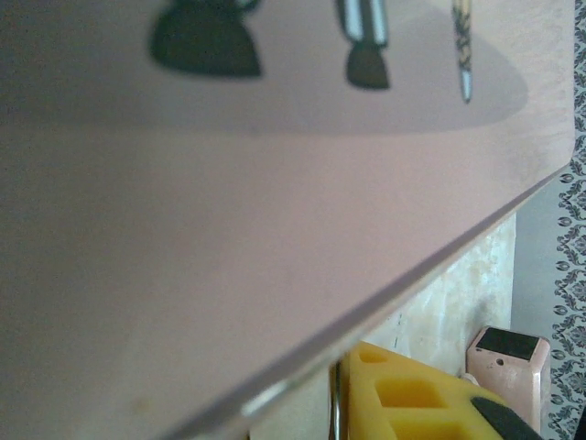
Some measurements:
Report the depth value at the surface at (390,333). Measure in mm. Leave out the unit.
214
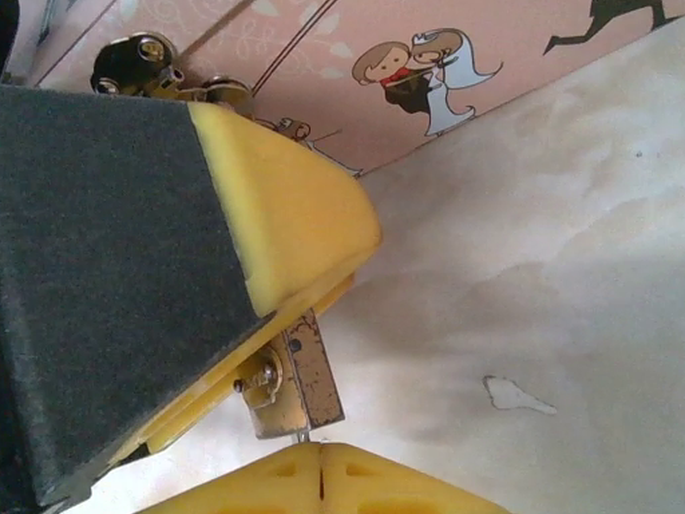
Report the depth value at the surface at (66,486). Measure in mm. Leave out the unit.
64
